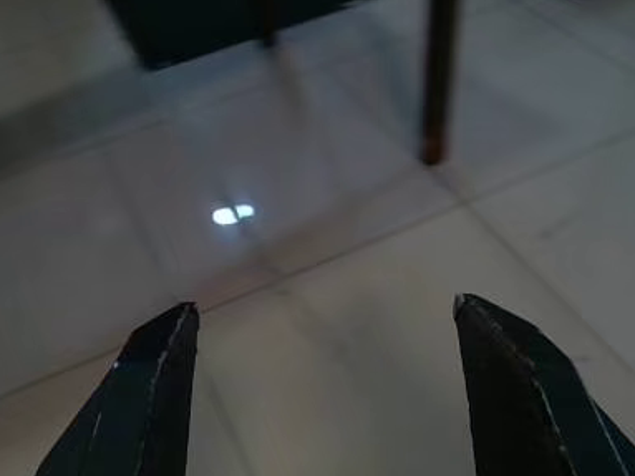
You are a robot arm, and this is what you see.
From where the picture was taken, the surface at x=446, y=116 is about 50.5 inches away.
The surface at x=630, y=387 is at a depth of 39.4 inches.
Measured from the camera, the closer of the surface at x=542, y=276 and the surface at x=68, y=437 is the surface at x=68, y=437.
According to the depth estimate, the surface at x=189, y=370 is 3.9 inches from the camera.
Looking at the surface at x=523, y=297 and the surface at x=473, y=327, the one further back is the surface at x=523, y=297.
